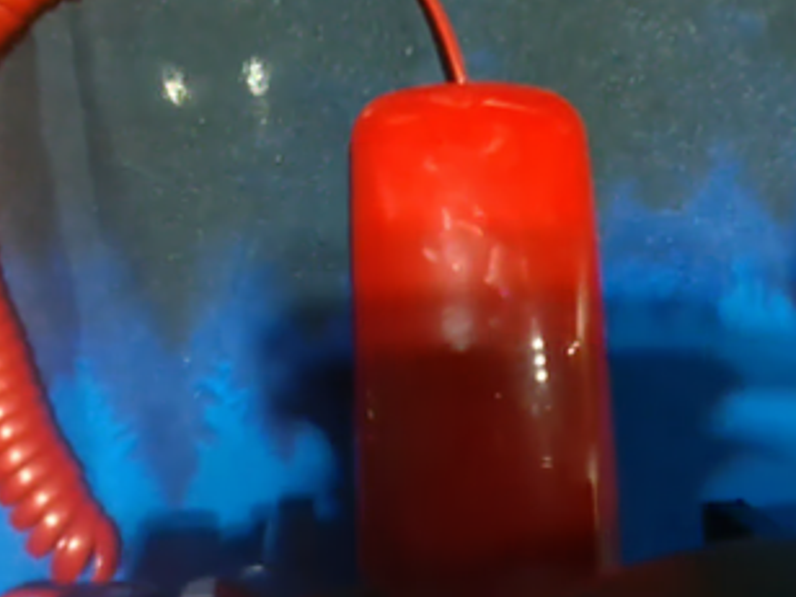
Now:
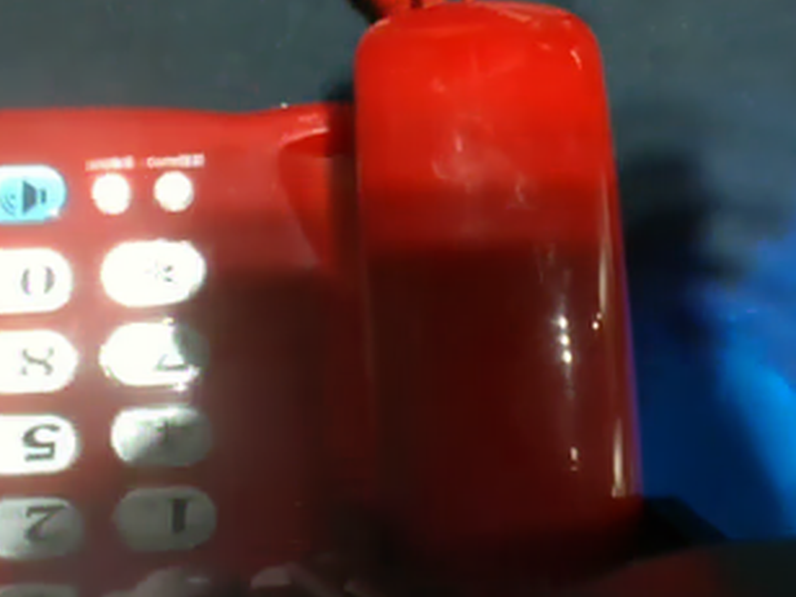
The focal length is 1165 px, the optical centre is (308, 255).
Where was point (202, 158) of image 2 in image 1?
out of view
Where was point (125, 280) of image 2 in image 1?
out of view
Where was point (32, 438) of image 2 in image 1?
out of view
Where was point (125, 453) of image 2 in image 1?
out of view
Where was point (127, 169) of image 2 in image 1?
out of view
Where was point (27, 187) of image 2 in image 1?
out of view
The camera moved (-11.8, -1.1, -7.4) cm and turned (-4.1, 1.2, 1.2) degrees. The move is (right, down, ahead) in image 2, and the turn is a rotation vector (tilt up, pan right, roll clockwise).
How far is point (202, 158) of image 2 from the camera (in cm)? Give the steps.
Same point in image 1: out of view, so can't triangulate
Depth ≈ 27.6 cm
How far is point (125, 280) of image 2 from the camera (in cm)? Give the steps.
Same point in image 1: out of view, so can't triangulate
Depth ≈ 27.0 cm
